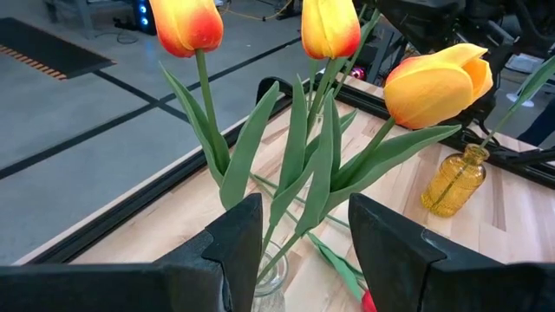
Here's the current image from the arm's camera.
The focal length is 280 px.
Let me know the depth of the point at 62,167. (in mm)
Roughly 1534 millimetres
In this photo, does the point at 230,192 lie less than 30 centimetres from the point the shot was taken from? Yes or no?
Yes
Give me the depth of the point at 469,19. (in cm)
Roughly 30.3 centimetres
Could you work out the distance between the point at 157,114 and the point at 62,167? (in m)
Roughly 0.698 metres
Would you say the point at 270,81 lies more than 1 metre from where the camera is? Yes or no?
No
